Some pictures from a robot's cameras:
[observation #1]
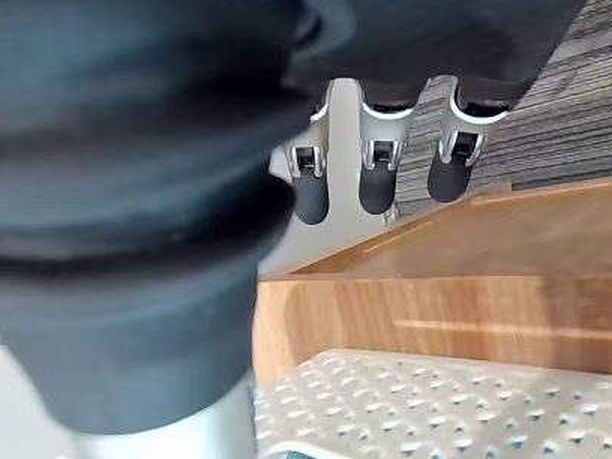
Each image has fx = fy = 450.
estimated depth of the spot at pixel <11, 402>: 344 mm
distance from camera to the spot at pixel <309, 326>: 284 mm
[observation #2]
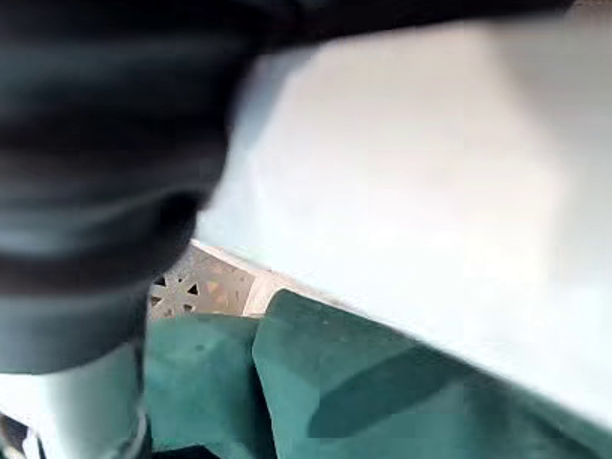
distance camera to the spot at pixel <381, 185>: 50 mm
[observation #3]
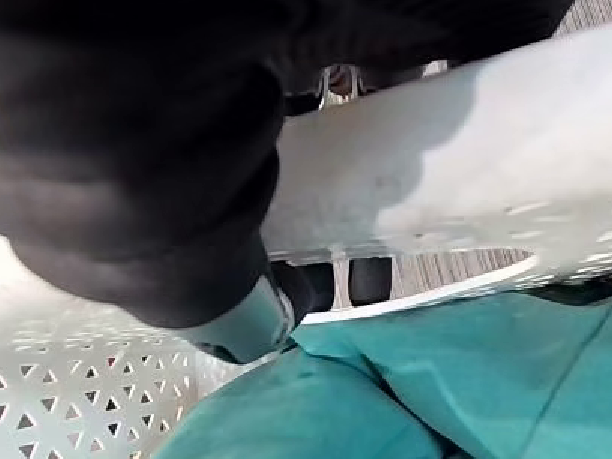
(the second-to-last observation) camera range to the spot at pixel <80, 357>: 71 mm
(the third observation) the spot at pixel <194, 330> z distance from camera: 80 mm
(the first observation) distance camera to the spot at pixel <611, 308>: 163 mm
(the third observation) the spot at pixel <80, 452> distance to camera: 220 mm
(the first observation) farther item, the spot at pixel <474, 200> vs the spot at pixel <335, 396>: The spot at pixel <474, 200>
